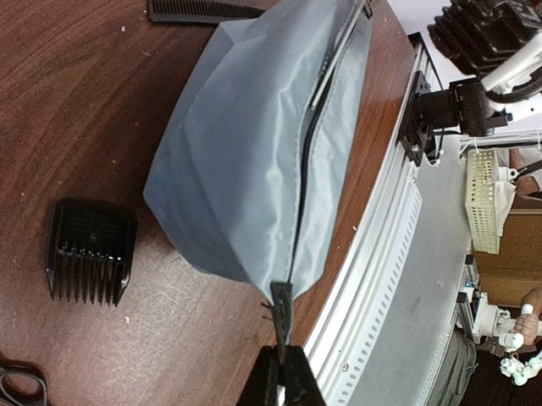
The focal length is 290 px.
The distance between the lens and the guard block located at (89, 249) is 5.0in.
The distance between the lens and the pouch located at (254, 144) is 3.5in.
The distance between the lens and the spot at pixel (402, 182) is 14.7in.
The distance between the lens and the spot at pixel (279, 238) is 3.4in.
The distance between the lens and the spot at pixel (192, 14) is 6.6in.
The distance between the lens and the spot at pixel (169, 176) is 4.5in.
